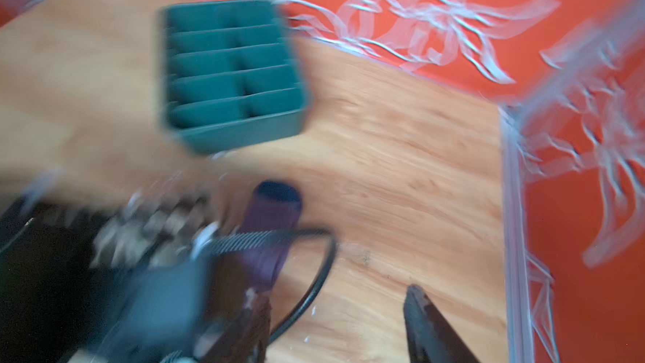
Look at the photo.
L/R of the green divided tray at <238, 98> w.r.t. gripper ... left
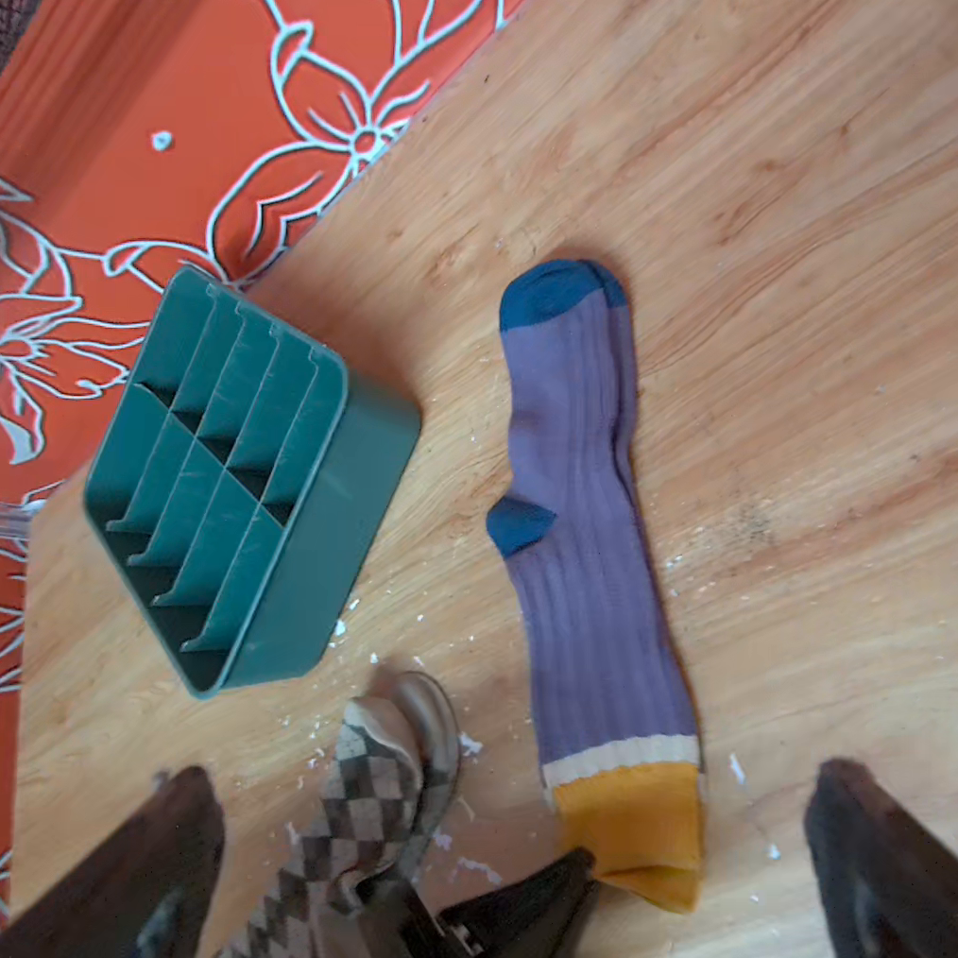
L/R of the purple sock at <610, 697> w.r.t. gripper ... right
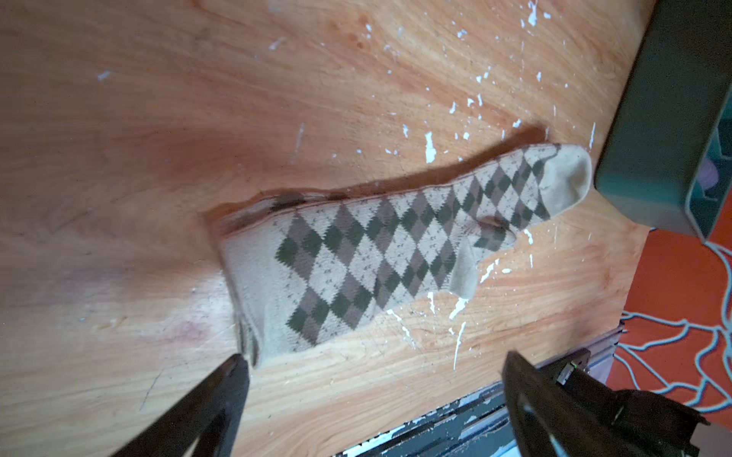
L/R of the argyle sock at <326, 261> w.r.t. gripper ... left
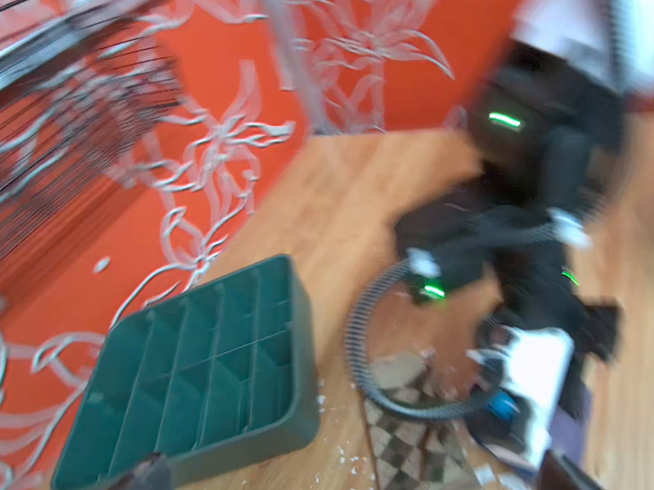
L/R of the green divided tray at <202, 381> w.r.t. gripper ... left
